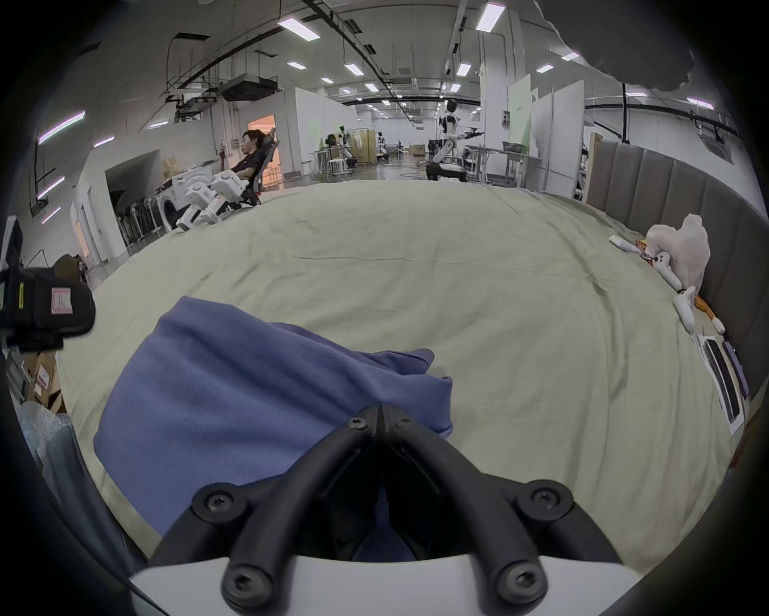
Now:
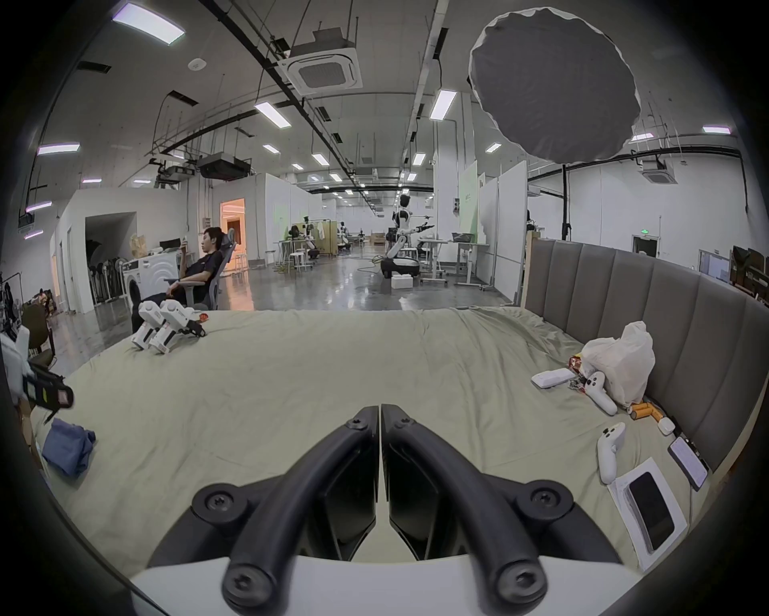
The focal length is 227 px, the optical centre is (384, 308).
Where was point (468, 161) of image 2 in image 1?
[519, 76]
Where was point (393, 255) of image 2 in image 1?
[438, 160]
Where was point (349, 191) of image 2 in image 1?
[385, 102]
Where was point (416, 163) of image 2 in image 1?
[460, 73]
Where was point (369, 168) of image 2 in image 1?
[407, 78]
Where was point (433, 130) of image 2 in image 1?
[478, 41]
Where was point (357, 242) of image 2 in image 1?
[395, 153]
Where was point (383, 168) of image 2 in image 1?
[423, 78]
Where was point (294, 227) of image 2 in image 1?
[331, 136]
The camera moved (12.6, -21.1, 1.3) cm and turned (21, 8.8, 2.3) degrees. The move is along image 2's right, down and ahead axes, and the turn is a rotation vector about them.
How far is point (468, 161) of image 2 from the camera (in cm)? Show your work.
Same point in image 1: (519, 76)
Lens distortion: too large to triangulate
Depth: about 497.4 cm
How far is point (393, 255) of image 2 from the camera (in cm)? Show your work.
Same point in image 1: (438, 160)
Lens distortion: too large to triangulate
Depth: about 414.5 cm
